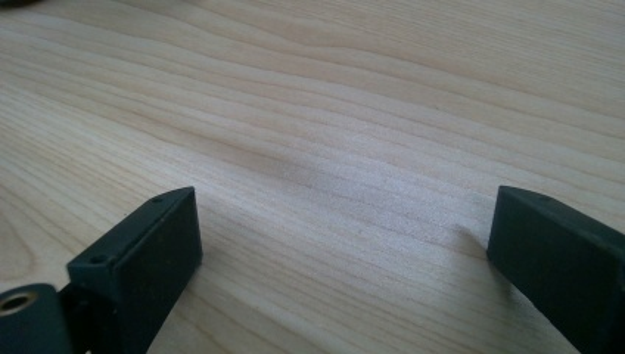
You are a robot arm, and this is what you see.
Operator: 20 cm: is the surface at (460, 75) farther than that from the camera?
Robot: No.
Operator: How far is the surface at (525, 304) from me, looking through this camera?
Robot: 9.1 cm.
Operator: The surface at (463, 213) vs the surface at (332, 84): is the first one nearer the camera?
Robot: Yes.
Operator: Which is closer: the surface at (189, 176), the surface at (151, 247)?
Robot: The surface at (151, 247).
